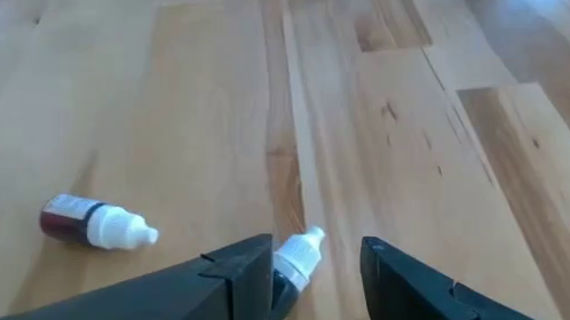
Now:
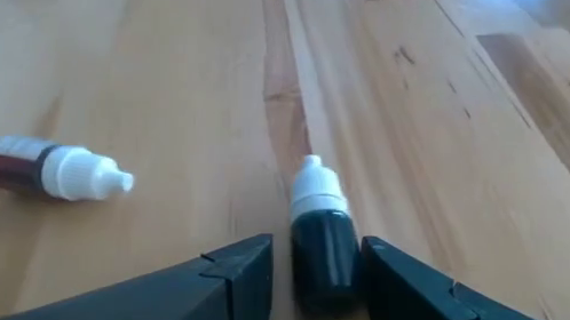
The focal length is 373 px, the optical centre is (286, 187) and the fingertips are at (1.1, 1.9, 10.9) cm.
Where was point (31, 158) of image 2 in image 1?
[79, 218]
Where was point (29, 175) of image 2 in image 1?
[78, 231]
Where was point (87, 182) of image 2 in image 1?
[122, 235]
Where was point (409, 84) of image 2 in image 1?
[391, 140]
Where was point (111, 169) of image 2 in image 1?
[141, 225]
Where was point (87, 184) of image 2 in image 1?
[122, 237]
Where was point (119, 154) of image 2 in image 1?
[146, 210]
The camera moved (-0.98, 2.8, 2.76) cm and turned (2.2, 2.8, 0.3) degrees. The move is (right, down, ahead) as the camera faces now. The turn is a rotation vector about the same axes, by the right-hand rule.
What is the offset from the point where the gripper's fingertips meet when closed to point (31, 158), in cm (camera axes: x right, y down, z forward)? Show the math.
Match in image 1: (79, 218)
Lens distortion: small
With the camera's turn undone = (79, 218) rotated by (-2.2, -2.8, -0.3) degrees = (54, 235)
Shift in y = 235 - 158 = 77 px
Pixels from centre = 235 - 187 = 48 px
Depth = (focal length * move down - pixels from centre * move ahead) / shift = (373 * 2.8 - 48 * 2.76) / 77 = (1044.4 - 132.48) / 77 = 911.92 / 77 = 11.8 cm
Right of the camera = (x - centre x) * depth / focal length = (31 - 286) * 11.8 / 373 = -8.1 cm
Down from the camera = (y - centre y) * depth / focal length = (158 - 187) * 11.8 / 373 = -0.9 cm
From the fingertips = (right, down, depth) - fingertips = (-8.1, -0.9, 11.8) - (1.1, 1.9, 10.9) = (-9.2, -2.8, 0.9) cm
If I closed now, would that point be between the fingertips? no
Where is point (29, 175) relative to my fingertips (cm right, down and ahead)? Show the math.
Match in image 1: (78, 231)
Lens distortion: small
With the camera's turn undone = (78, 231) rotated by (-2.2, -2.8, -0.3) degrees = (52, 248)
Shift in y = 248 - 175 = 73 px
Pixels from centre = 248 - 187 = 61 px
Depth = (focal length * move down - pixels from centre * move ahead) / shift = (373 * 2.8 - 61 * 2.76) / 73 = (1044.4 - 168.36) / 73 = 876.04 / 73 = 12.0 cm
Right of the camera = (x - centre x) * depth / focal length = (29 - 286) * 12.0 / 373 = -8.3 cm
Down from the camera = (y - centre y) * depth / focal length = (175 - 187) * 12.0 / 373 = -0.4 cm
From the fingertips = (right, down, depth) - fingertips = (-8.3, -0.4, 12.0) - (1.1, 1.9, 10.9) = (-9.4, -2.3, 1.1) cm
If I closed now, would that point be between the fingertips? no
